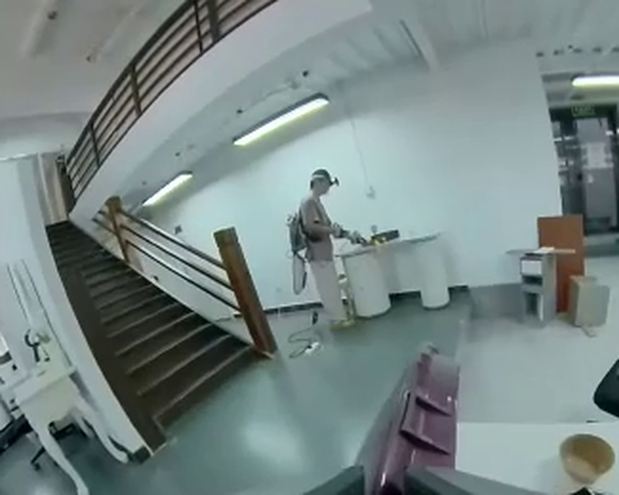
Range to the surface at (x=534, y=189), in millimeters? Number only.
2329
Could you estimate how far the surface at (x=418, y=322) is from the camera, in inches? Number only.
96.2
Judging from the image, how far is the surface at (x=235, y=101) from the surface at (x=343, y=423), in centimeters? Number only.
295.8
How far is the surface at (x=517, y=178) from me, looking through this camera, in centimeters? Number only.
240.6
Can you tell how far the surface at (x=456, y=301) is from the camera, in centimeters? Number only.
265.1
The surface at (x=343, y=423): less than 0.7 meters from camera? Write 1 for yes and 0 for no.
0
